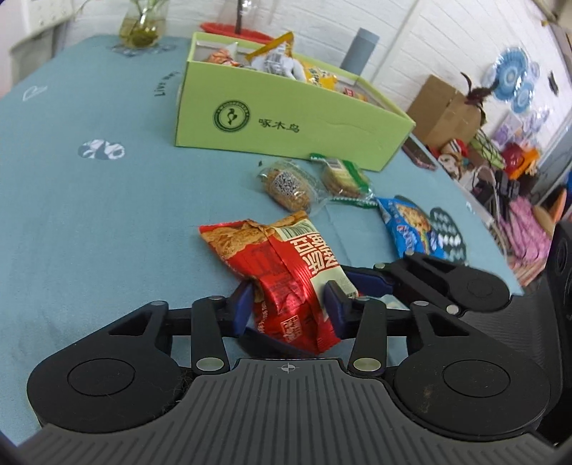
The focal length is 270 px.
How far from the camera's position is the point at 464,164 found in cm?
76.6

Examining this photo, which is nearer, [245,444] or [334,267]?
[245,444]

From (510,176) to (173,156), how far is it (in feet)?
5.931

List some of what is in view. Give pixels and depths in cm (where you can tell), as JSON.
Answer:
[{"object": "green cardboard box", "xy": [286, 121], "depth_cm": 25.7}, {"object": "blue cookie packet", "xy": [407, 225], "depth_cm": 26.3}, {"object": "clear-wrapped brown cake", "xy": [286, 186]}, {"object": "green-wrapped biscuit", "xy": [343, 178], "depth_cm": 27.5}]

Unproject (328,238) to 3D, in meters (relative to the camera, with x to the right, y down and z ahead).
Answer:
(0.033, 0.012, 0.235)

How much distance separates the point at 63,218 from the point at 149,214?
73mm

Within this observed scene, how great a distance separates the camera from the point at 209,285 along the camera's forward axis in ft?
0.543

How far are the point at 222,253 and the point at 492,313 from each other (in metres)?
0.158

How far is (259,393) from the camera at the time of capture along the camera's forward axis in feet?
0.167

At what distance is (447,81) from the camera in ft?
2.633

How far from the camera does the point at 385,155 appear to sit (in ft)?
1.106

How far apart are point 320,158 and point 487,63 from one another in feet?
3.569

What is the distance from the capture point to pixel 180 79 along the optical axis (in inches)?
13.65

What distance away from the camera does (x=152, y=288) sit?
14.8 cm

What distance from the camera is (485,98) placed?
27.38 inches

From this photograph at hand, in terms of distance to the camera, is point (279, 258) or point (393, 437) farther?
point (279, 258)

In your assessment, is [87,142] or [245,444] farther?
[87,142]

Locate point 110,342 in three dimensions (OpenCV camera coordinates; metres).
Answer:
(-0.054, 0.035, 0.061)
